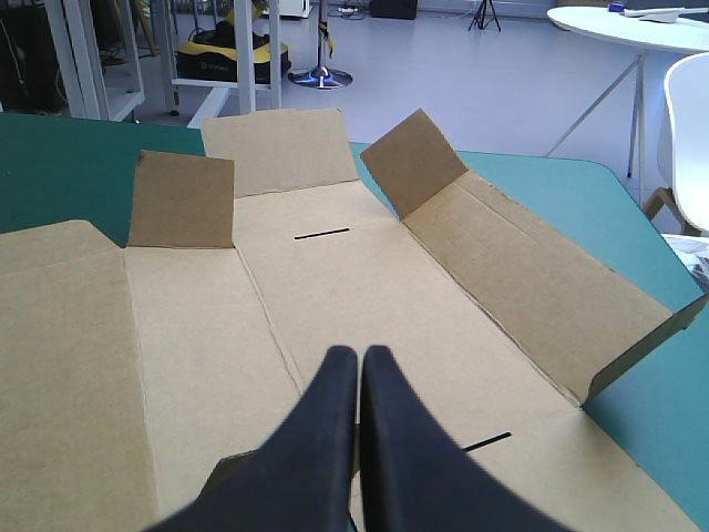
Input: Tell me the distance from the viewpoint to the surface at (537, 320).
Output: Looks like 41.6cm.
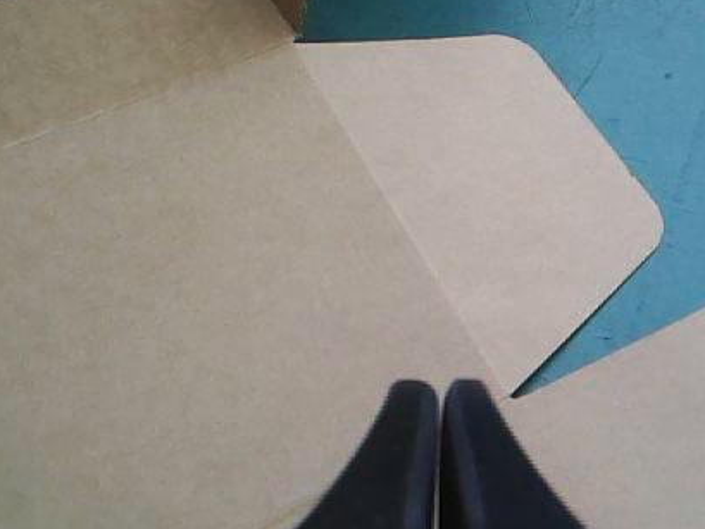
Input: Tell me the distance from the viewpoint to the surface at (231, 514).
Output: Looks like 27.0cm.
